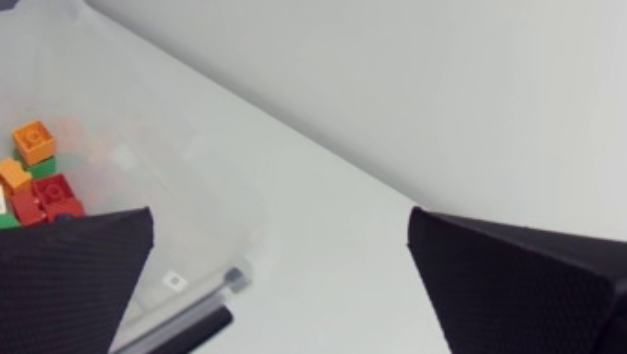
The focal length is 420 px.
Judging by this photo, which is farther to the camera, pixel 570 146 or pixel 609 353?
pixel 570 146

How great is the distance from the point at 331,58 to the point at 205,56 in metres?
0.18

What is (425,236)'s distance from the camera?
0.330 feet

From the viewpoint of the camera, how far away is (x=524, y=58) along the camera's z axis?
39.3cm

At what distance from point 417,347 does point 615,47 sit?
364 mm

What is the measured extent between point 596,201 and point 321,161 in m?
0.36

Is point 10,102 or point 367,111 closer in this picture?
point 10,102

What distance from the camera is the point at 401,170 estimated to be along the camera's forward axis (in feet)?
1.73

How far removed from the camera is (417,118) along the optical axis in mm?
481

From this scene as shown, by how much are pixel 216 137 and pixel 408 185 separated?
24.8cm

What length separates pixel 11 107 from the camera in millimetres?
295

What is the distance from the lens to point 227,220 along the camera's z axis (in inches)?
7.49

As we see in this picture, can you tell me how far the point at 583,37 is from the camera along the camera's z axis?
355 millimetres

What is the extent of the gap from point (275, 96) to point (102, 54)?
0.32m

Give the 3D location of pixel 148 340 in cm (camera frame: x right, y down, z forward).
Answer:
(-5.8, 6.2, 13.7)

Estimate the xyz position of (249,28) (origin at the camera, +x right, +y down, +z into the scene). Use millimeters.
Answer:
(-79, -184, 496)

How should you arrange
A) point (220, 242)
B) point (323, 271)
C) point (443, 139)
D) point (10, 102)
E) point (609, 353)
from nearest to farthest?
point (609, 353)
point (220, 242)
point (10, 102)
point (323, 271)
point (443, 139)

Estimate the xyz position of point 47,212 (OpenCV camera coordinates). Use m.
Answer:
(-0.209, 0.036, 0.285)

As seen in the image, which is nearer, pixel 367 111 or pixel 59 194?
pixel 59 194

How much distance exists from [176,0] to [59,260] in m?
0.54

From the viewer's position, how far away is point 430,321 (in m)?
0.40

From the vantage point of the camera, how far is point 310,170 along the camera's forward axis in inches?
19.27

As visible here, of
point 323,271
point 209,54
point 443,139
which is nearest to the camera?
point 323,271
